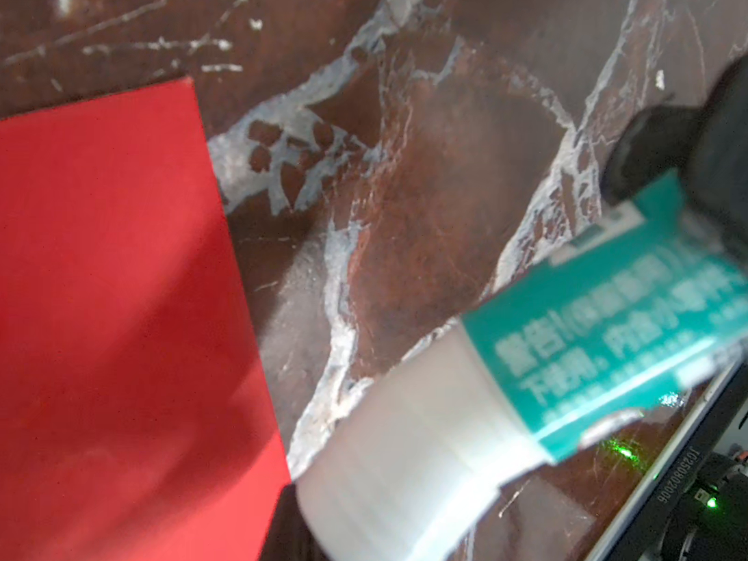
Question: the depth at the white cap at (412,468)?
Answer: Around 6.7 centimeters.

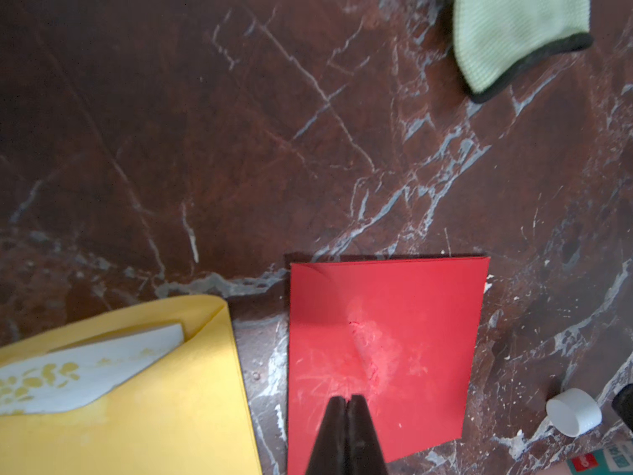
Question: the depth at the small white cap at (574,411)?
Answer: Around 19.1 centimeters.

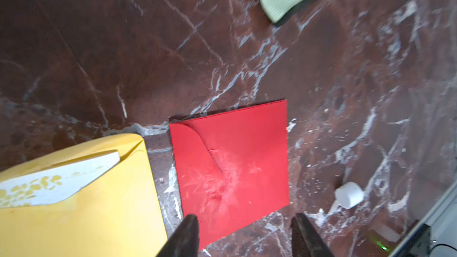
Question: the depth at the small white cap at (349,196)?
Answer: Around 24.2 centimeters.

